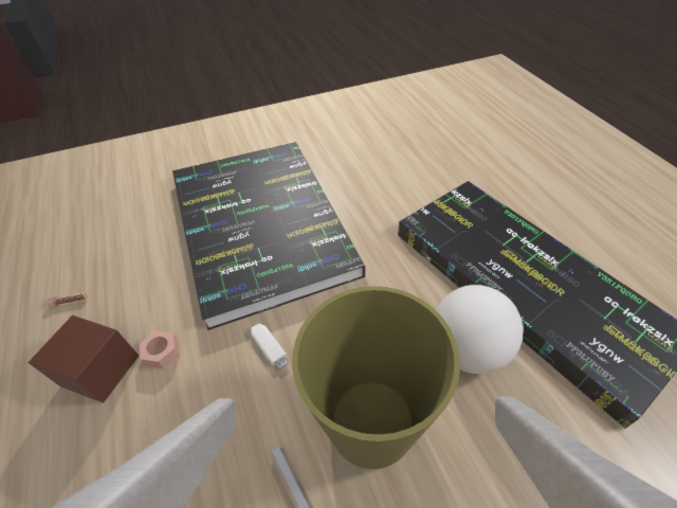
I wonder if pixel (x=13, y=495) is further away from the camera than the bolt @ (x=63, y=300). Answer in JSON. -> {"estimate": false}
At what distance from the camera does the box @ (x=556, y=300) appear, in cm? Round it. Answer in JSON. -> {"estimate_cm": 34}
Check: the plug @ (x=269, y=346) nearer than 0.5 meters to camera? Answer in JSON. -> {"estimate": true}
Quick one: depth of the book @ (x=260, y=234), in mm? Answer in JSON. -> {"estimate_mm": 408}
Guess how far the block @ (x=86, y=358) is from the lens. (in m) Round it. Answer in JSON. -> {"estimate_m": 0.30}
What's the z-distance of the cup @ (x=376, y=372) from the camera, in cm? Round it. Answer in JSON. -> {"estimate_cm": 31}
